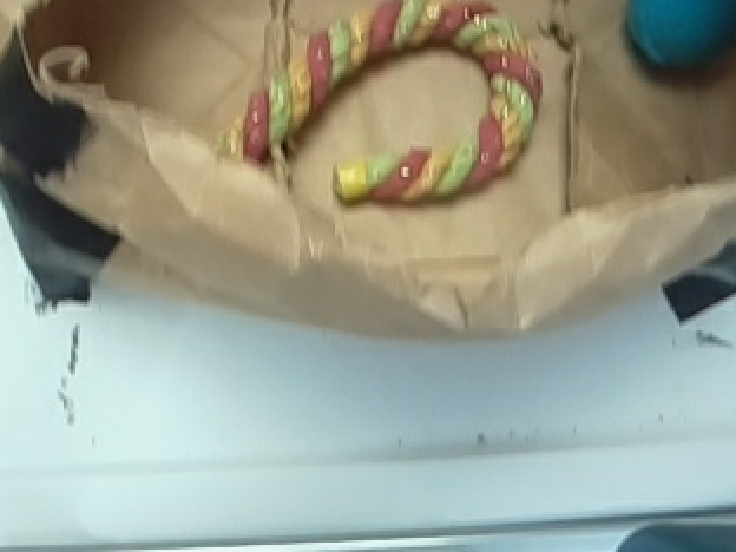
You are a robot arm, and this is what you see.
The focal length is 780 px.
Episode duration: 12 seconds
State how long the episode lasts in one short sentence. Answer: The episode lasts 12 seconds.
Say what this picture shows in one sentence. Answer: An open brown paper bag on a white surface holds a curled, rope-like object and a rounded blue object.
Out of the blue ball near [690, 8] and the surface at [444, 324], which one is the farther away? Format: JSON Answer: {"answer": "blue ball near [690, 8]"}
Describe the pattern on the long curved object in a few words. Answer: Twisted multicoloured stripes
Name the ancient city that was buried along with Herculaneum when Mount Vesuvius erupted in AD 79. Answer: The city was Pompeii.
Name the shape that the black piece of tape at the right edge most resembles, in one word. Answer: Rectangle
